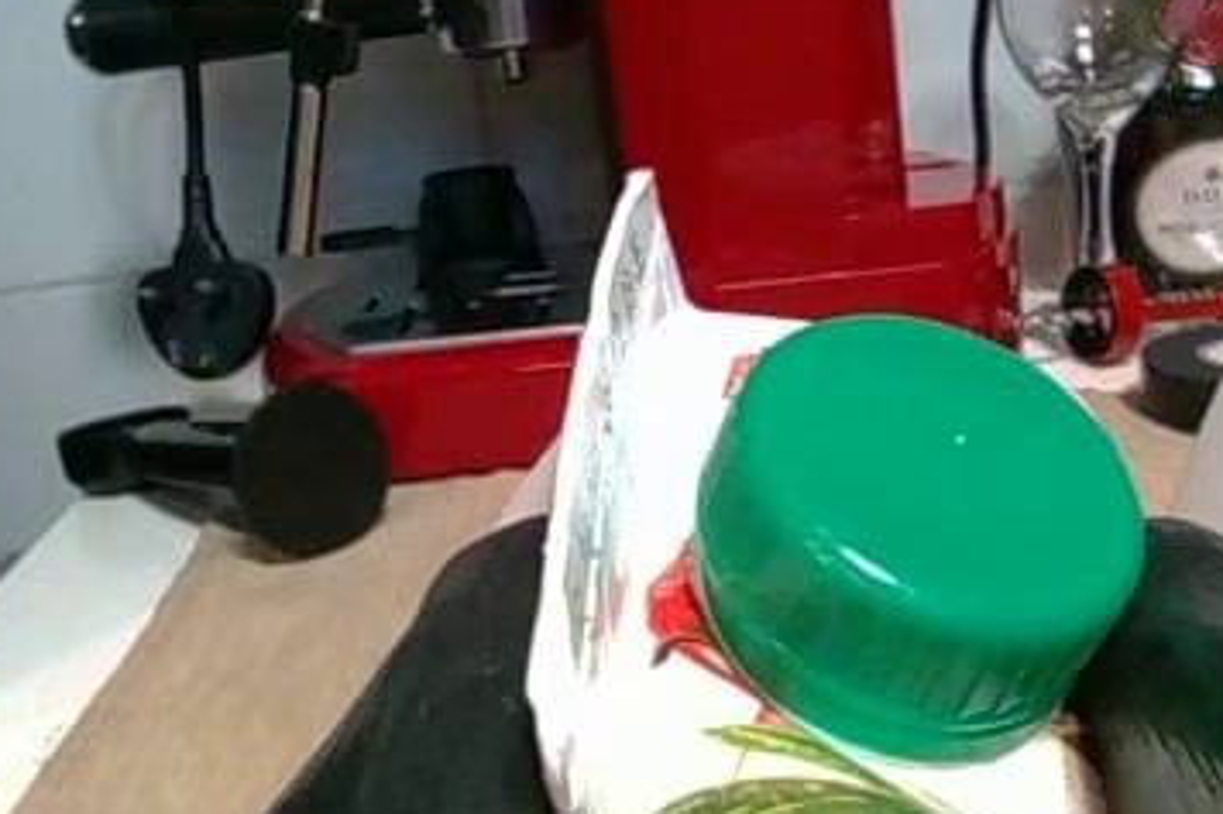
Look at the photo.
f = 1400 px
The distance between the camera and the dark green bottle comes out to 56 cm.
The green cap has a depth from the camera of 8 cm.
